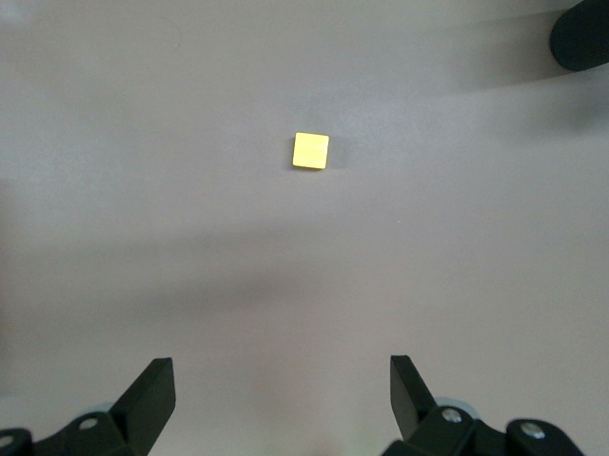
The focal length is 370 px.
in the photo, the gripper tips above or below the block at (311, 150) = below
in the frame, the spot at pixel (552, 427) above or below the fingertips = below
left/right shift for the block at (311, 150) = right by 0.022 meters
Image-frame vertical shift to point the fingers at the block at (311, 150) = up
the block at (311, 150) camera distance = 0.561 meters
